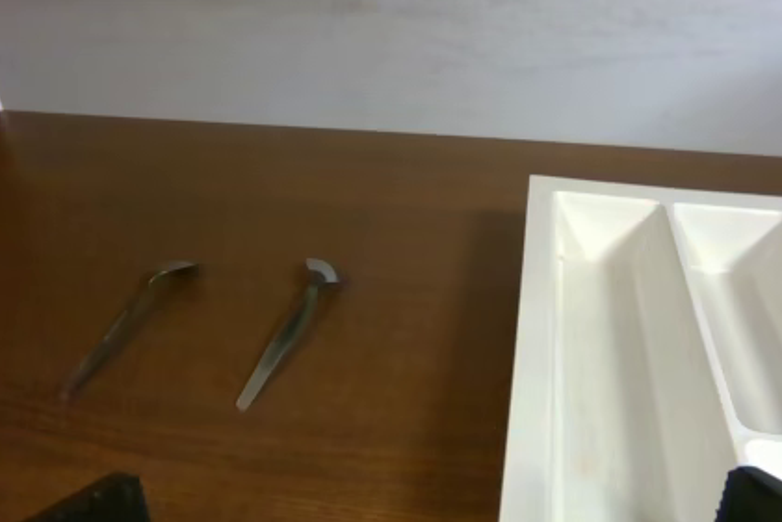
Query: How far must I translate sideways so my jaws align with the silver utensil seen at [179, 268] (inches)?
Result: 7.1 inches left
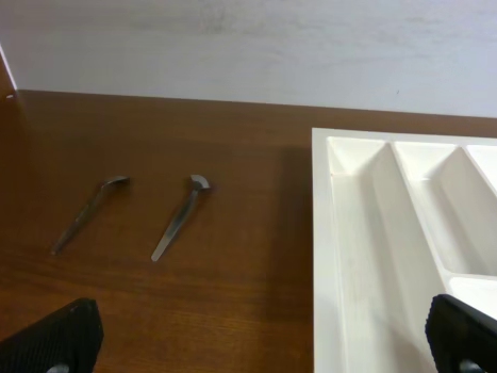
Query: How far must I translate sideways so my jaws align with the silver utensil seen at [118, 180] (inches)?
Result: 7.1 inches left
